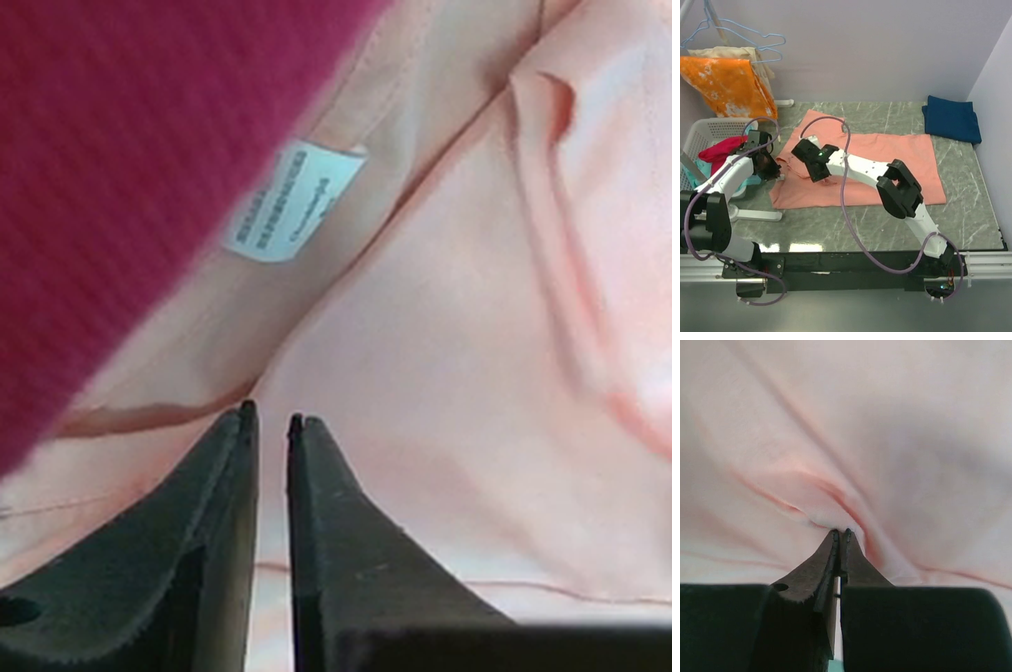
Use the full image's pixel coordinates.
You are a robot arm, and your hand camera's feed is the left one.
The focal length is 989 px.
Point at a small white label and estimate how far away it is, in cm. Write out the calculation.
Location: (296, 200)
Opposite edges: (250, 257), (331, 148)
Size in the image = sqrt((331 - 250)^2 + (257 - 148)^2) = 136 px
Real size ≈ 2.7 cm
Distance from the camera = focal length * real size / size in the image = 989 * 2.7 / 136 = 19.6 cm
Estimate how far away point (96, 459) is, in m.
0.203
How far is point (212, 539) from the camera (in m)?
0.099
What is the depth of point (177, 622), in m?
0.079
